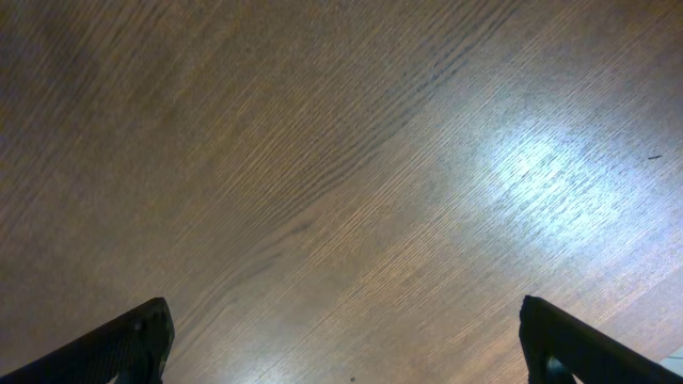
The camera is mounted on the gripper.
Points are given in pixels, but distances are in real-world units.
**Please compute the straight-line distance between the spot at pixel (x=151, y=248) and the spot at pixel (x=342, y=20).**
The segment joining the spot at pixel (x=151, y=248) and the spot at pixel (x=342, y=20) has a length of 22.9 cm.

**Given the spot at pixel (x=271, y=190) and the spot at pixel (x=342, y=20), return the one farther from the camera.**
Comparing the spot at pixel (x=271, y=190) with the spot at pixel (x=342, y=20), the object at greater depth is the spot at pixel (x=271, y=190).

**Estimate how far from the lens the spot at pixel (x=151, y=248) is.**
Looking through the camera, the spot at pixel (x=151, y=248) is about 28.1 cm away.

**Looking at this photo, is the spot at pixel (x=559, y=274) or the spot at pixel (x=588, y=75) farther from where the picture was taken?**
Of the spot at pixel (x=559, y=274) and the spot at pixel (x=588, y=75), the one farther from the camera is the spot at pixel (x=559, y=274).

